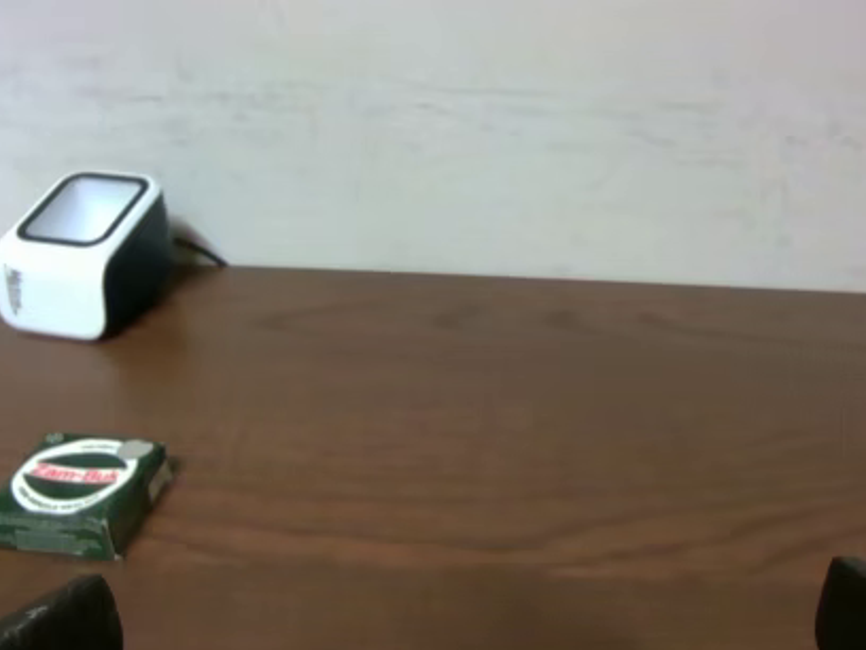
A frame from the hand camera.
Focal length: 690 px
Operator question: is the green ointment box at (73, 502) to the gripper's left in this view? Yes.
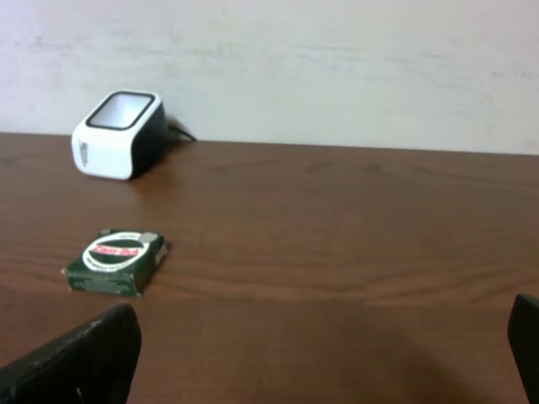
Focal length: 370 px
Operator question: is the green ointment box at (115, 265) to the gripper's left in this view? Yes.
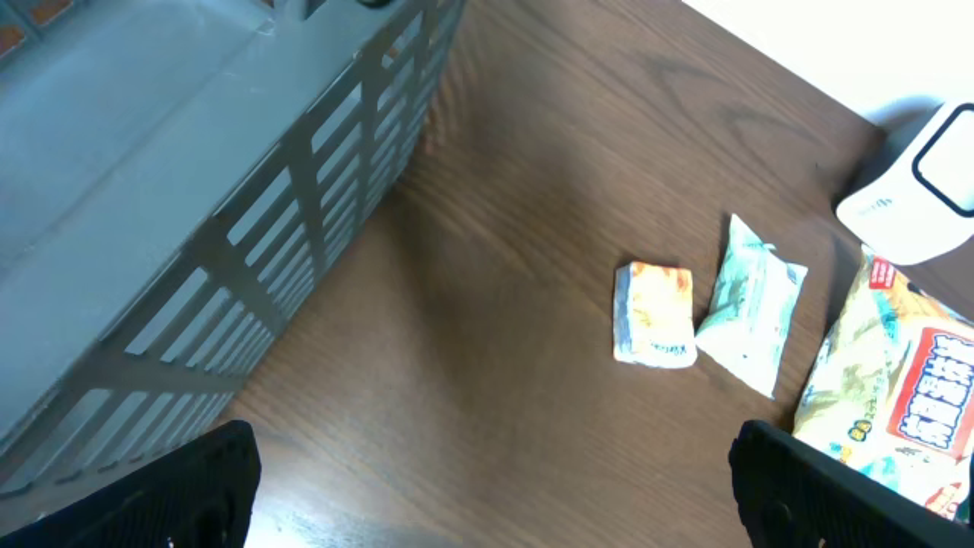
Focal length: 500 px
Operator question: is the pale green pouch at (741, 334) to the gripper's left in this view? No.
